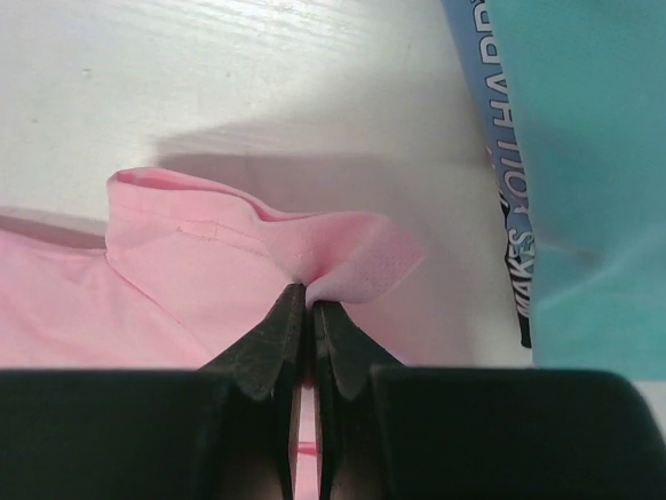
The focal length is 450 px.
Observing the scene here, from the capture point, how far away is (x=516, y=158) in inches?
6.19

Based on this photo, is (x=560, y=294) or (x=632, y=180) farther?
(x=560, y=294)

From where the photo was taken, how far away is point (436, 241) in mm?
220

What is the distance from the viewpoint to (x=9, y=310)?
268 millimetres

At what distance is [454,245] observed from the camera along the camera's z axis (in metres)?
0.22

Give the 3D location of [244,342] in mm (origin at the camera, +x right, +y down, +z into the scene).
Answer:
(-18, 19, 93)

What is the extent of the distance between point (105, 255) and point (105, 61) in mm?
101

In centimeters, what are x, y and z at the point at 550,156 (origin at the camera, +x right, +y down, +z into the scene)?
(7.0, -3.0, 14.6)

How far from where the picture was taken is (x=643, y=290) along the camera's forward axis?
172 millimetres

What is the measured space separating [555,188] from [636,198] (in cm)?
2.5

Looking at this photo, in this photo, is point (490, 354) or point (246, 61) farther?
point (490, 354)

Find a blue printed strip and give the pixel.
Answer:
[502,184]

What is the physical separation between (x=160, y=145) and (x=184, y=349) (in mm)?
124

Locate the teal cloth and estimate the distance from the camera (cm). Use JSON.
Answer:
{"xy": [605, 137], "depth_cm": 13.9}

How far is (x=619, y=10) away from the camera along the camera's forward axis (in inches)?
4.67

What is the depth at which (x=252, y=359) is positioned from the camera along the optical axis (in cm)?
8.3

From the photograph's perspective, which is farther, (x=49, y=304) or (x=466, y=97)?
(x=49, y=304)

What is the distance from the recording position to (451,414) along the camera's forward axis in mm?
32
